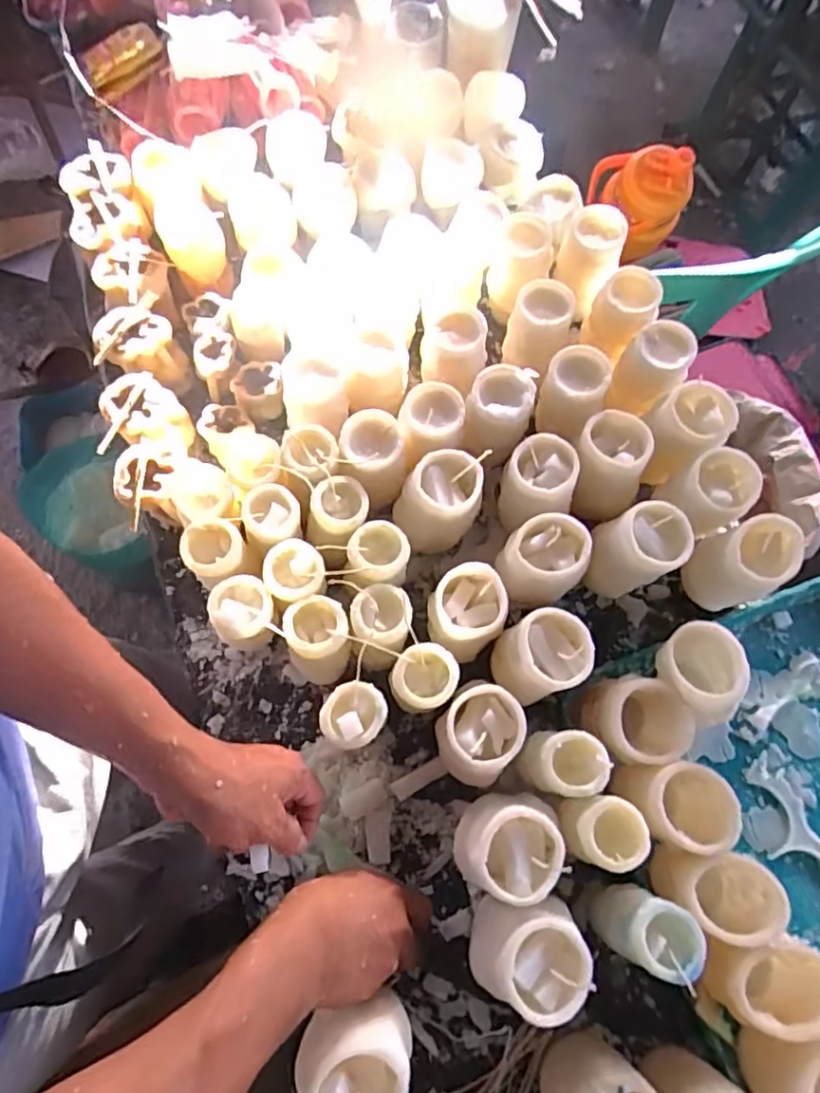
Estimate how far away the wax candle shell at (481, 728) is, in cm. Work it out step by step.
Edges: (512, 695), (448, 773)
Physical size ≈ 8.6 cm
Apparent size = √((512 − 448)² + (773 − 695)²) = 101 px
Focal length ≈ 600 px
Distance from the camera = focal length × physical size ÷ apparent size = 600 × 8.6 ÷ 101 = 51.1 cm
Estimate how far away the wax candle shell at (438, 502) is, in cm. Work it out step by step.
Edges: (439, 450), (439, 553)
Physical size ≈ 9.8 cm
Apparent size = 553 − 450 = 103 px
Distance from the camera = focal length × physical size ÷ apparent size = 600 × 9.8 ÷ 103 = 57.1 cm
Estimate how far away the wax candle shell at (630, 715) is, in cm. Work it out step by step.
Edges: (579, 720), (695, 720)
Physical size ≈ 10.1 cm
Apparent size = 695 − 579 = 116 px
Distance from the camera = focal length × physical size ÷ apparent size = 600 × 10.1 ÷ 116 = 52.2 cm
